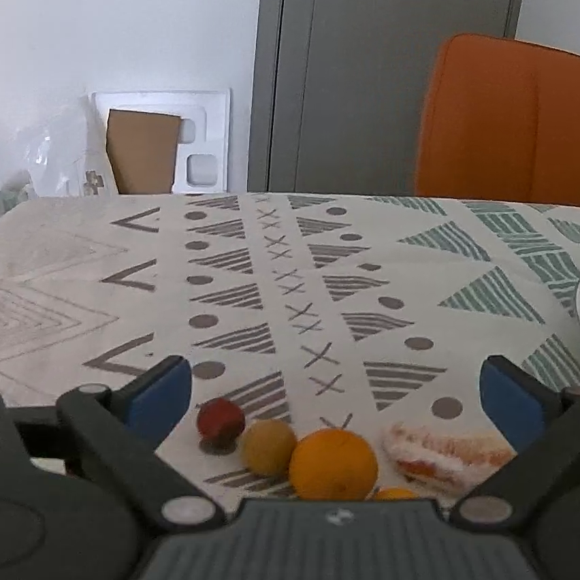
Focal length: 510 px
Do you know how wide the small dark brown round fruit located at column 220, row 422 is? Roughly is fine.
2 cm

